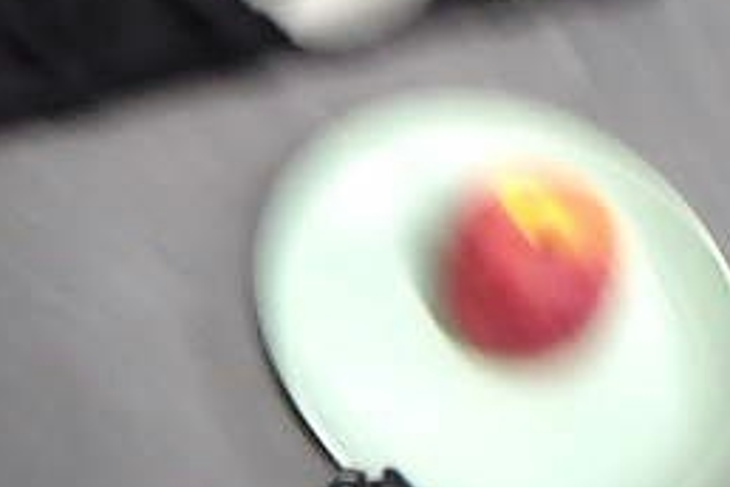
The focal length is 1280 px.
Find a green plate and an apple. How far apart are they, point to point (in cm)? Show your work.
Green plate: at (595, 462), depth: about 50.2 cm
Apple: at (527, 259), depth: about 48.8 cm
Difference in the image plane: about 8.5 cm
Depth difference = 50.2 - 48.8 = 1.4 cm
Distance = sqrt(difference in the image plane^2 + depth difference^2) = sqrt(8.5^2 + 1.4^2) = 8.6 cm
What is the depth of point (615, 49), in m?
0.63
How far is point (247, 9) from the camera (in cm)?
56.7
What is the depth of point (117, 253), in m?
0.52
